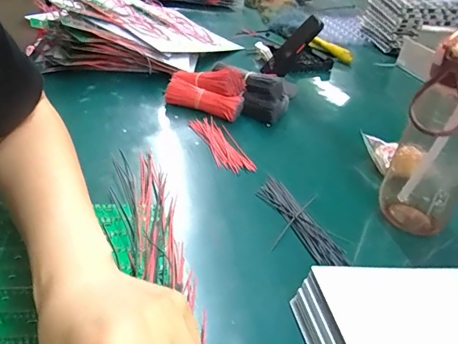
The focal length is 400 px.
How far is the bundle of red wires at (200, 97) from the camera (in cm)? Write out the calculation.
Edge pixels: (170, 79), (243, 101)
Real size ≈ 12.3 cm
Size in the image = √((243 − 170)² + (101 − 79)²) = 76 px
Depth = focal length × real size ÷ size in the image = 400 × 12.3 ÷ 76 = 64.7 cm
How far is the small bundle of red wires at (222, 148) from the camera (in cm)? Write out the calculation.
Edge pixels: (196, 119), (239, 172)
Real size ≈ 9.3 cm
Size in the image = √((239 − 196)² + (172 − 119)²) = 68 px
Depth = focal length × real size ÷ size in the image = 400 × 9.3 ÷ 68 = 54.7 cm
